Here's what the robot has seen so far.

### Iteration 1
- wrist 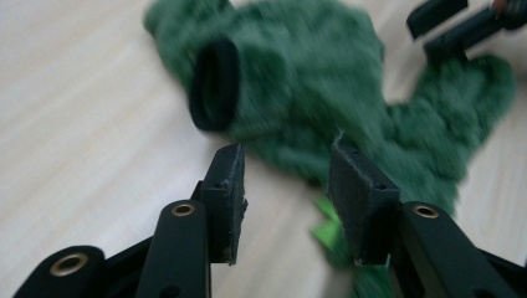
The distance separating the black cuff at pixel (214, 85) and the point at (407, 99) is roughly 15.8 centimetres.
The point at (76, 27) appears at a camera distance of 22.6 centimetres.

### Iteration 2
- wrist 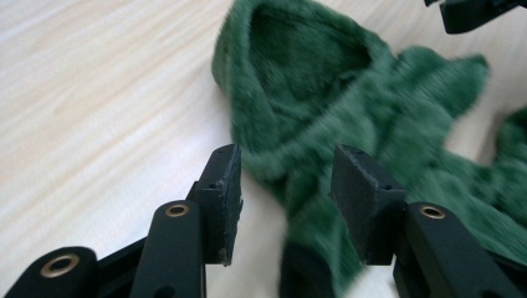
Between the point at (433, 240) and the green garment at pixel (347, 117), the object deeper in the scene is the green garment at pixel (347, 117).
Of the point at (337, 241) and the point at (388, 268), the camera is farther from the point at (388, 268).
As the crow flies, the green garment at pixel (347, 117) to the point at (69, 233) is 17.7 centimetres.
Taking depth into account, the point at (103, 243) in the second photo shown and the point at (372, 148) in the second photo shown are 16.5 centimetres apart.
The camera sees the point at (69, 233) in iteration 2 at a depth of 15.7 centimetres.
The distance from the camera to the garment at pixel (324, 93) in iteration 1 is 15.4 centimetres.
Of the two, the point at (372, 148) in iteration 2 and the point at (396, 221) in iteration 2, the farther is the point at (372, 148) in iteration 2.
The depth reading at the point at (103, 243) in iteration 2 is 15.6 centimetres.
